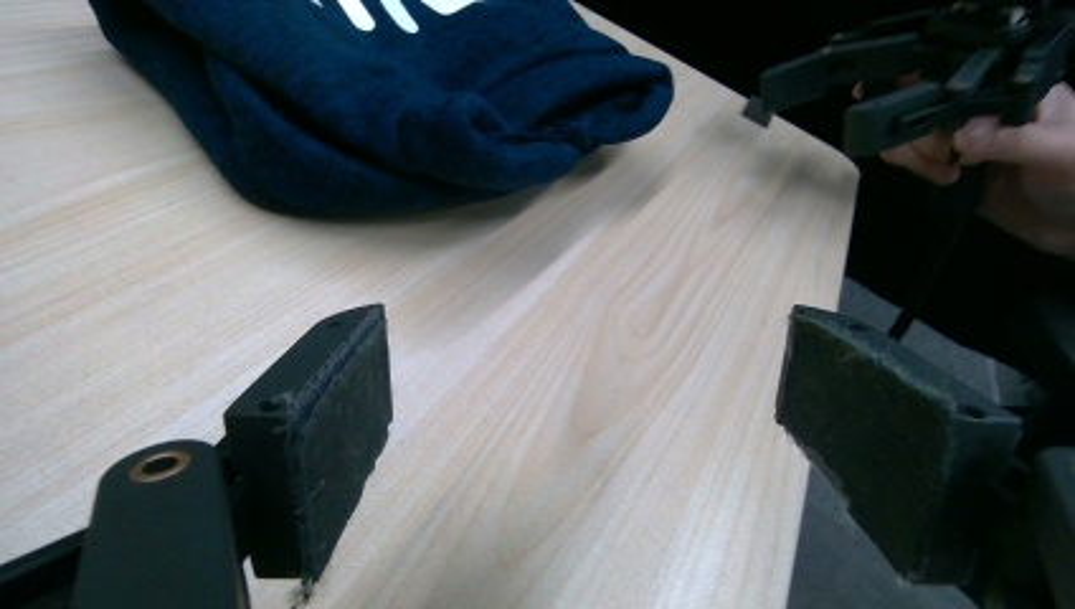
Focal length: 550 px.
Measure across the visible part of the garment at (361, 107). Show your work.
True span: about 19.4 cm
Endpoints: (176, 107), (665, 107)
Span in the image = 665 - 176 = 489 px
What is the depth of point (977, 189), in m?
0.32
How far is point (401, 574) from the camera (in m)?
0.12
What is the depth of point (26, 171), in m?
0.16
